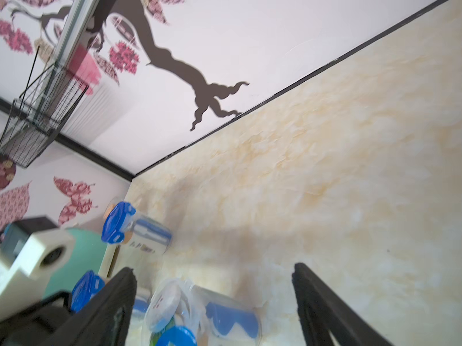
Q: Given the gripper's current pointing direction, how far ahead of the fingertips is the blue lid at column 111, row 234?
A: 23.8 centimetres
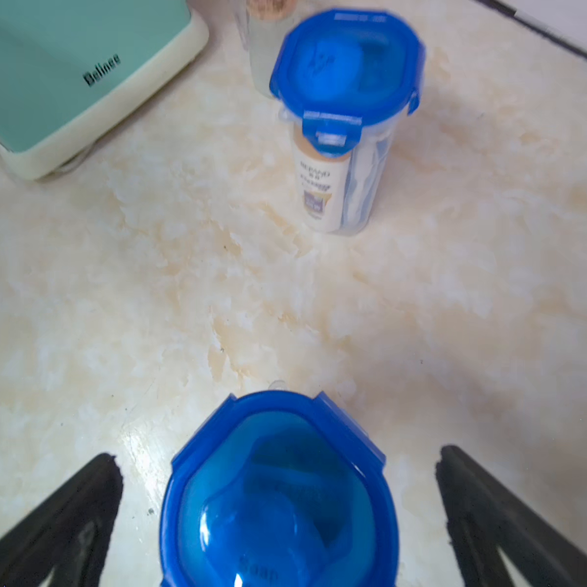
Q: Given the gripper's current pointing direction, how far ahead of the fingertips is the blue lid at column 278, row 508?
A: 0.9 centimetres
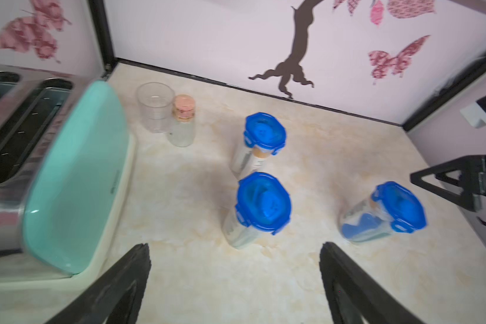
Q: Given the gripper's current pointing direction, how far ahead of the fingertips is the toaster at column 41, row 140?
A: 12.9 centimetres
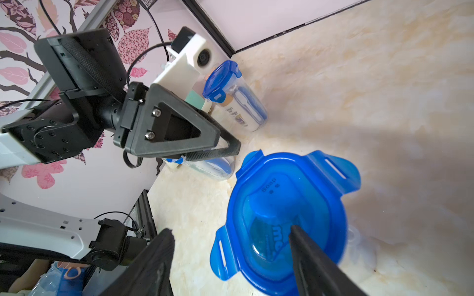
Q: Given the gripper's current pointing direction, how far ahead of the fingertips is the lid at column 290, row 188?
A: 3.6 centimetres
